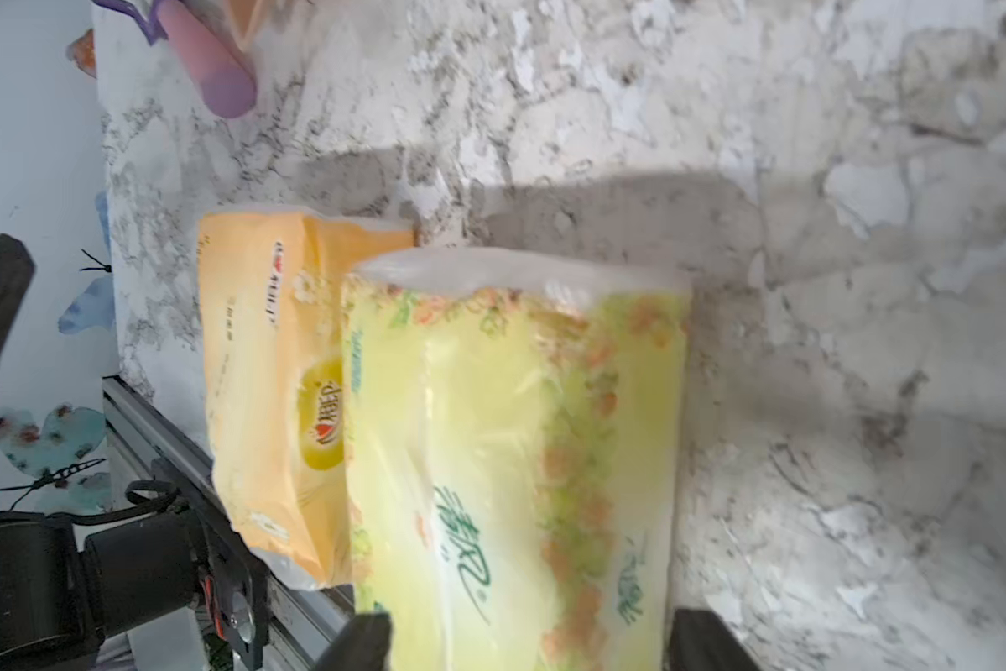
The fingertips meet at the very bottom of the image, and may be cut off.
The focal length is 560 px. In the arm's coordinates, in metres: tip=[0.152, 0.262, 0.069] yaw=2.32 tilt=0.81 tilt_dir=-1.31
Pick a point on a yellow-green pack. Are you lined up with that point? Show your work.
Yellow-green pack: pixel (518, 474)
Where the gripper would land if lowered vertically: (606, 589)
Error right in the image ≈ -0.015 m
Error up in the image ≈ 0.021 m
Image right, in the arm's axes = (cos(yaw), sin(yaw)) = (cos(2.32), sin(2.32)) = (-0.681, 0.732)
Image up, in the arm's axes = (-sin(yaw), cos(yaw)) = (-0.732, -0.681)
Move = error right × image right + error up × image up = -0.015 × (-0.681, 0.732) + 0.021 × (-0.732, -0.681) = (-0.005, -0.025) m
Target = tip + move = (0.152, 0.262) + (-0.005, -0.025) = (0.147, 0.237) m
Distance to move = √((-0.005)² + (-0.025)²) = 0.025 m
Lined up (within 0.02 m)? 0.025 ≥ 0.02, so no
